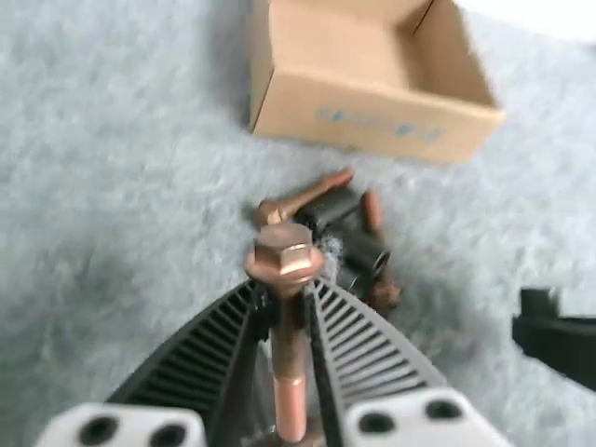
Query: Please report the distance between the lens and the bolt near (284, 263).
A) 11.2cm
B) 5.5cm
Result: A)
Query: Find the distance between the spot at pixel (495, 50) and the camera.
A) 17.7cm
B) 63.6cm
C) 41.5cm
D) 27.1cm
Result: C)
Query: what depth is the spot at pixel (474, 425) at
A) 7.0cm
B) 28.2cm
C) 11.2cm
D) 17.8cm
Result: A)
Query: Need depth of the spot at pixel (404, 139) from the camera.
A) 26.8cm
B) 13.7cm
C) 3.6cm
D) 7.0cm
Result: A)
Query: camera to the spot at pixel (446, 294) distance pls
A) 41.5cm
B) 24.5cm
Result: B)
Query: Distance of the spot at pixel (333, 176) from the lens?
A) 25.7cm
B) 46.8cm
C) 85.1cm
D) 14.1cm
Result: A)
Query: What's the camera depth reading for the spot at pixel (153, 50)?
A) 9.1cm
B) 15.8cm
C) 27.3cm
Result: C)
